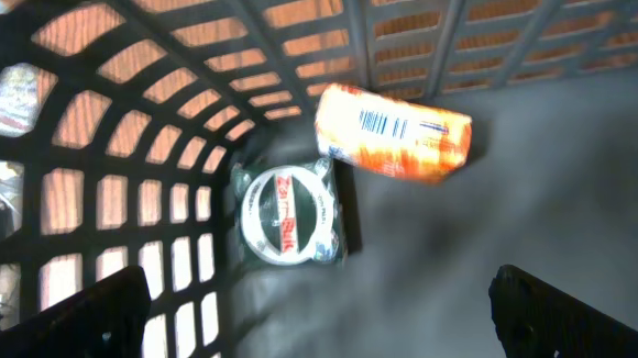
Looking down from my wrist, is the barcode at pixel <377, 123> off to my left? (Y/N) N
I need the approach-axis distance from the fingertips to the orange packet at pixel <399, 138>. 8.8 centimeters
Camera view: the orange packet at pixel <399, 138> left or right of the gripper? right
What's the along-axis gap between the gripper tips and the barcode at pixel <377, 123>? 9.4 centimeters
